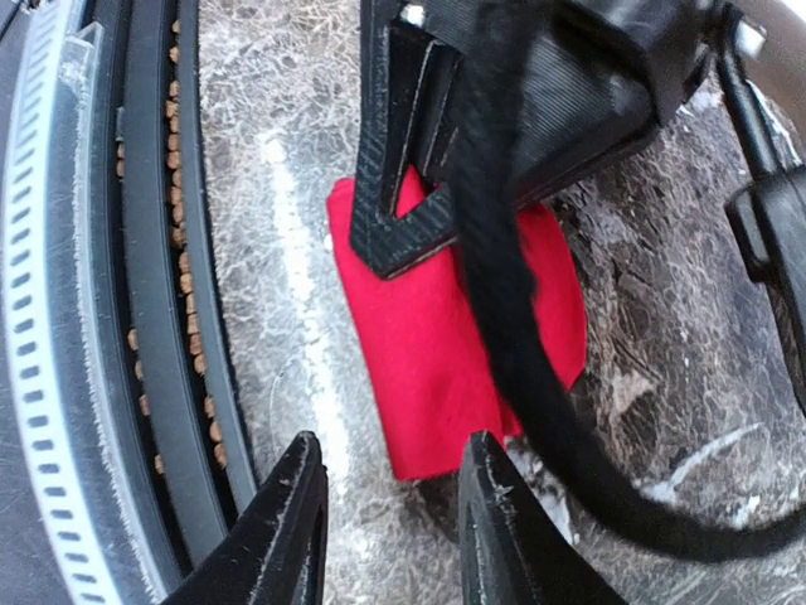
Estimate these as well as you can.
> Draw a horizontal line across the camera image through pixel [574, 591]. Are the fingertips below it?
no
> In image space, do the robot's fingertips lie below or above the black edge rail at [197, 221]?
below
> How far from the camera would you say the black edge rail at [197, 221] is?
14cm
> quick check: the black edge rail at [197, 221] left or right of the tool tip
left
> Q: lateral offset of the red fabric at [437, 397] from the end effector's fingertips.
1cm right
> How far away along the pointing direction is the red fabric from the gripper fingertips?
2cm
